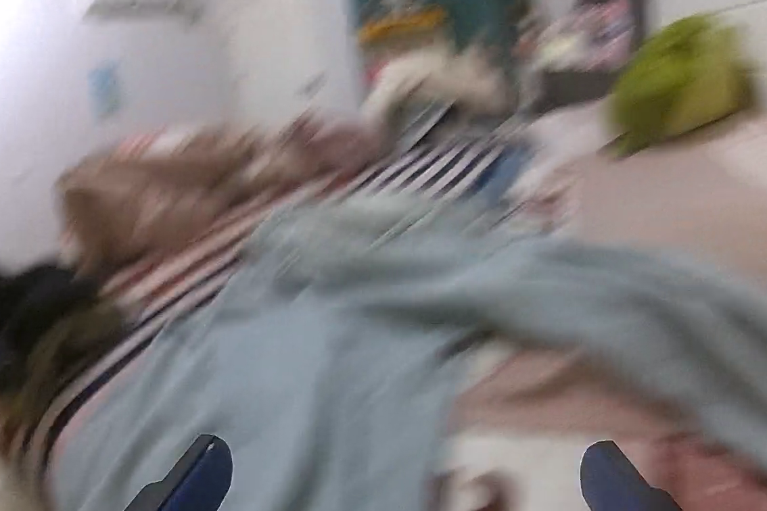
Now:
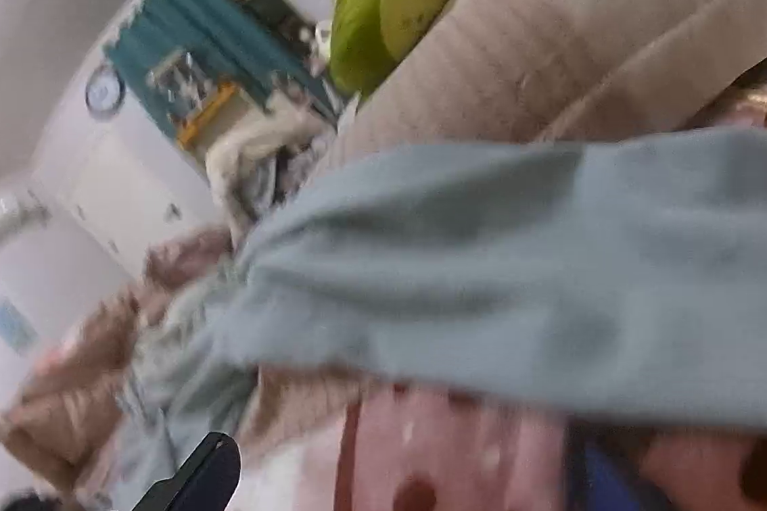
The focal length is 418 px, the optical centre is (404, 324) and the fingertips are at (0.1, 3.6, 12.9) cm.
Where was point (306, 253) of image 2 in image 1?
[699, 314]
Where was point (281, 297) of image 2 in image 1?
[644, 324]
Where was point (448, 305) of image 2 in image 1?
out of view
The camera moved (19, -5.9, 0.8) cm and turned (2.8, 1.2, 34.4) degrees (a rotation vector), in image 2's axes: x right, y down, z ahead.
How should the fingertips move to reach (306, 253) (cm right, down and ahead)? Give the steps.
Same point in image 1: (699, 314)
Lens distortion: too large to triangulate
Estimated depth: about 19.8 cm
Right of the camera: about -4.8 cm
Down from the camera: about -3.5 cm
From the fingertips = (right, down, depth) - fingertips = (-4.8, -3.5, 19.8) - (0.1, 3.6, 12.9) = (-4.9, -7.1, 6.9) cm
If I closed now, would that point be between the fingertips? no
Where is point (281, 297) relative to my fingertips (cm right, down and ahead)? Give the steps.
Same point in image 1: (644, 324)
Lens distortion: too large to triangulate
Estimated depth: about 22.6 cm
Right of the camera: about -6.8 cm
Down from the camera: about -1.5 cm
From the fingertips = (right, down, depth) - fingertips = (-6.8, -1.5, 22.6) - (0.1, 3.6, 12.9) = (-6.9, -5.1, 9.7) cm
If I closed now, would that point be between the fingertips? no
